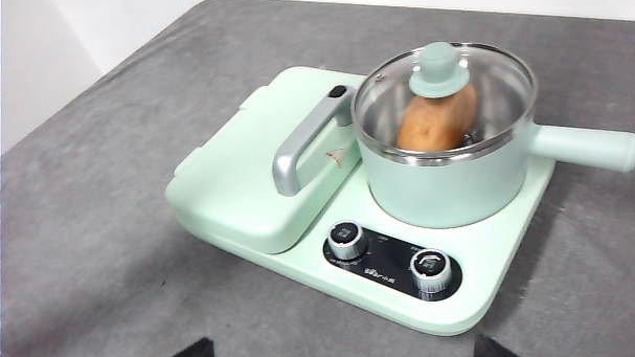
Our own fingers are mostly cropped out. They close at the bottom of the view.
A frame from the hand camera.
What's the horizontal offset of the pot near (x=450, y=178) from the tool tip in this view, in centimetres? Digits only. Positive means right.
8.7
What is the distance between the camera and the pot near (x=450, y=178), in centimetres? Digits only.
38.3
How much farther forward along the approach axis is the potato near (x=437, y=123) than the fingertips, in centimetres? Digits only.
31.4
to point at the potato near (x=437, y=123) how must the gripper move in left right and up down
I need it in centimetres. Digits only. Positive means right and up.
8.2, 1.8
